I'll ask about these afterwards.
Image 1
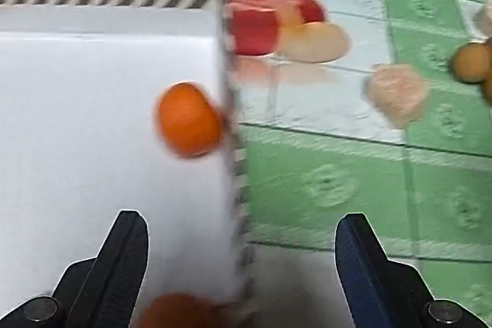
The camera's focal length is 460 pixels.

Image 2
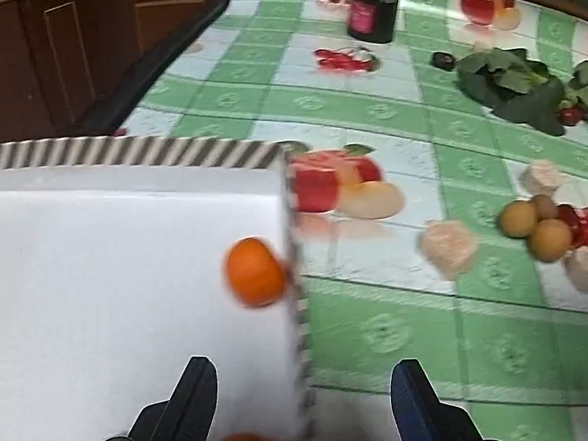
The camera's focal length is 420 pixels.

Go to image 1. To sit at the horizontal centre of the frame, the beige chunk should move left.
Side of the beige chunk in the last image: right.
